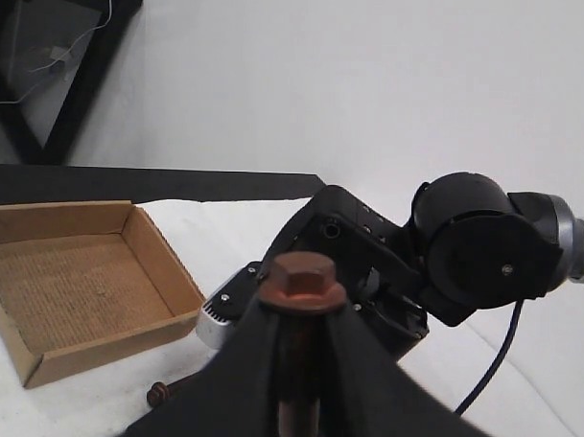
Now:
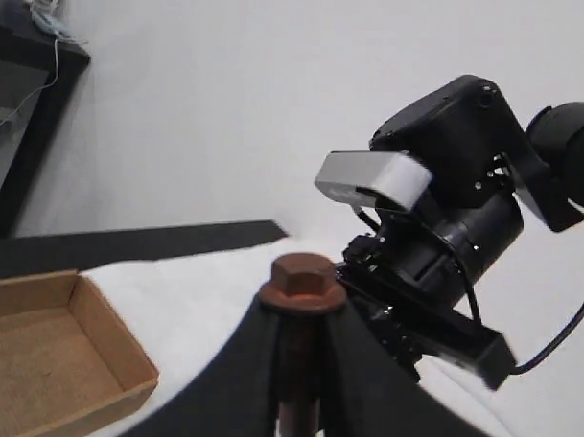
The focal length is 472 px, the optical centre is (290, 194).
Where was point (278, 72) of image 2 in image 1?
[334, 20]
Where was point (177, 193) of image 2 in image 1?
[222, 141]
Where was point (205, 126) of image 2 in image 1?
[254, 75]
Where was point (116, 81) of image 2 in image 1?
[168, 25]
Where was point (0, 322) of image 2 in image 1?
[59, 242]
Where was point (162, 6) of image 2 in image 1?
out of view
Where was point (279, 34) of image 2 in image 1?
out of view
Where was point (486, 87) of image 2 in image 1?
moved
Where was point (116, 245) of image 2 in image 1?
[166, 182]
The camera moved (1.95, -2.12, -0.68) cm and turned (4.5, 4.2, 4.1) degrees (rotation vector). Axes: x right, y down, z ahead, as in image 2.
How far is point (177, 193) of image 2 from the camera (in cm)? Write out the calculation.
In image 1: (222, 141)
Lens distortion: small
With the camera's turn undone = (222, 141) rotated by (-4.5, -4.2, -4.1) degrees = (184, 184)
Disparity in y = 184 - 193 = -9 px, too small to triangulate
Depth ≈ 112.6 cm
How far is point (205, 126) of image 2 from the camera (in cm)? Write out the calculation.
In image 1: (254, 75)
Lens distortion: small
With the camera's turn undone = (254, 75) rotated by (-4.5, -4.2, -4.1) degrees = (213, 117)
Disparity in y = 117 - 126 = -9 px, too small to triangulate
Depth ≈ 107.2 cm
